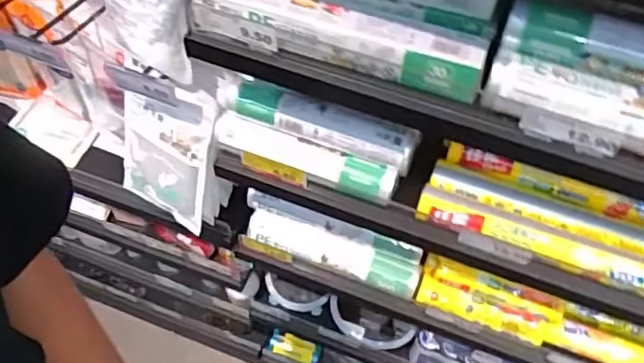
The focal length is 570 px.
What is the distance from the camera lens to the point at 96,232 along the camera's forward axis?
1242mm

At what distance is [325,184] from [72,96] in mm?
619

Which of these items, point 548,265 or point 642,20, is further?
point 548,265

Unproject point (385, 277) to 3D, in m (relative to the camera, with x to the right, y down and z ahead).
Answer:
(0.105, 0.158, 0.936)

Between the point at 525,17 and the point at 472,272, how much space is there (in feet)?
1.533

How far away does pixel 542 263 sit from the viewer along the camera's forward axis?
0.712 meters

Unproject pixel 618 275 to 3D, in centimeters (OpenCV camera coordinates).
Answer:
(36.1, 11.4, 67.9)

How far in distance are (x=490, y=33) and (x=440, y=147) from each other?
0.249 meters

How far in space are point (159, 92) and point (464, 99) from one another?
0.392 m

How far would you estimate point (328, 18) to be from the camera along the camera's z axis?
58.4cm

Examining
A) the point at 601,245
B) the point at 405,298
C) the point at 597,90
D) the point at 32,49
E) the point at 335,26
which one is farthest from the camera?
the point at 405,298

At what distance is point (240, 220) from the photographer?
38.88 inches

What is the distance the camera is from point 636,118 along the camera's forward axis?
20.27 inches

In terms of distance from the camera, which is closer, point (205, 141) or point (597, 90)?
point (597, 90)

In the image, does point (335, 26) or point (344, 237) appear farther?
point (344, 237)

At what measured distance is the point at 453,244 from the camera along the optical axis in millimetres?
749

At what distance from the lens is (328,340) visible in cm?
120.7

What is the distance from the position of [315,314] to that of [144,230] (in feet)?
1.300

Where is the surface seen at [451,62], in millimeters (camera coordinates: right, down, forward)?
(127, -117, 553)

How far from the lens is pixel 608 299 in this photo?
2.299ft

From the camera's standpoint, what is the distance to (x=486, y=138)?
22.54 inches

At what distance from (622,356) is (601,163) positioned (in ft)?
1.612

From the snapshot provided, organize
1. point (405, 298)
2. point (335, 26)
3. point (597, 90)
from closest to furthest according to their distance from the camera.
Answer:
point (597, 90), point (335, 26), point (405, 298)
